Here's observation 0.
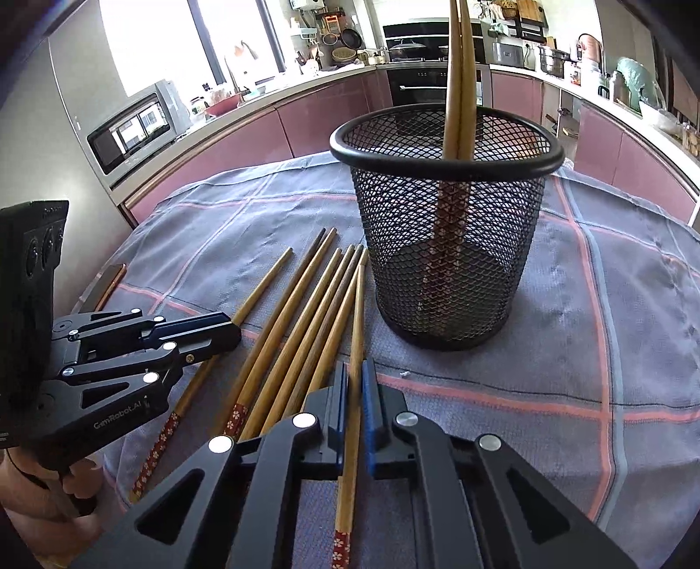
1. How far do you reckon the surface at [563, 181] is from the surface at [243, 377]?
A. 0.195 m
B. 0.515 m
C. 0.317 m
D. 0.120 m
C
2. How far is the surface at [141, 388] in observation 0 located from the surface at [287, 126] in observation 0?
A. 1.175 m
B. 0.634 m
A
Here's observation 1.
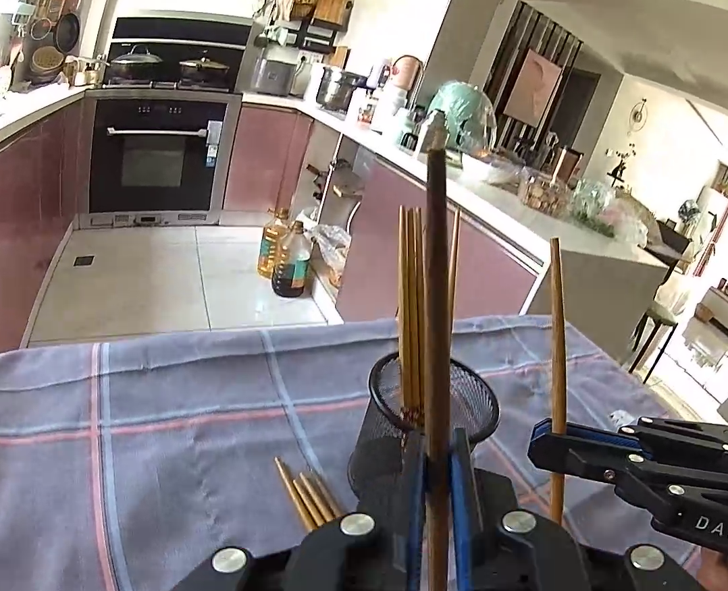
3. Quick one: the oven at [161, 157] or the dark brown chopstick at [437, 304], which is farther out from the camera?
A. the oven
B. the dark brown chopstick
A
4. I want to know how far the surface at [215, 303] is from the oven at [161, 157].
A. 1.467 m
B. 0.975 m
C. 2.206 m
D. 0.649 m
B
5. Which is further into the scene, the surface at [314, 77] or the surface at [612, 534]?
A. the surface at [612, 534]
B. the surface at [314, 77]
B
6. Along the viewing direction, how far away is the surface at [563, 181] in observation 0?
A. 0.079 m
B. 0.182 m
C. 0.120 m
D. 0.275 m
B
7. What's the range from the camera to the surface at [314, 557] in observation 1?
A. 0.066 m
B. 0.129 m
A
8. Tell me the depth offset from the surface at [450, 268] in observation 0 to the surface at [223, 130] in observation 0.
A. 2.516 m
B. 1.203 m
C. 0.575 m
C
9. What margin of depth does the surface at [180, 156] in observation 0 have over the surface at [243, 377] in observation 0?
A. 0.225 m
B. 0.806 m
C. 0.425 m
C
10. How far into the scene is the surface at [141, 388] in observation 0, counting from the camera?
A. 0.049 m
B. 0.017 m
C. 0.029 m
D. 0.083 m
D
